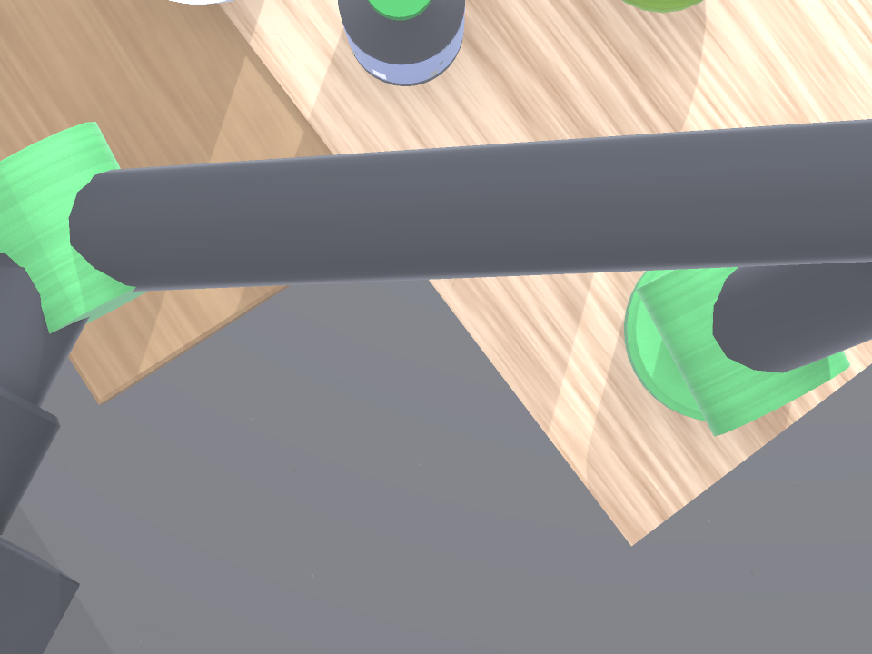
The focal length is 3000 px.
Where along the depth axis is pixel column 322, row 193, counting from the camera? around 1.18 m
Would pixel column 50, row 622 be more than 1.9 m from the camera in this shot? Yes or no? no
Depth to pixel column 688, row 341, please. around 1.28 m
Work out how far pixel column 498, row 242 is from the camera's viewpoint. around 1.14 m
